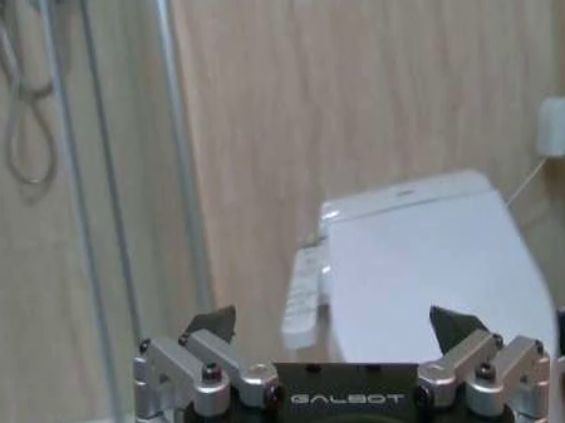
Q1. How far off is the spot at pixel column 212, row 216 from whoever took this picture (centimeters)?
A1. About 129.7 cm.

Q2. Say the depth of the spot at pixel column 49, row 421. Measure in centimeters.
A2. 144.9 cm.

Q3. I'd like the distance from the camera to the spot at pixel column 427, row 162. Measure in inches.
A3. Around 47.2 in.

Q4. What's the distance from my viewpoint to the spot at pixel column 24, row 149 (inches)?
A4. Around 52.5 in.

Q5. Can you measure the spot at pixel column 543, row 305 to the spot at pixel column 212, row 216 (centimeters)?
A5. 92.1 cm or so.

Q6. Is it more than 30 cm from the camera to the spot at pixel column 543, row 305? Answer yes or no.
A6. Yes.

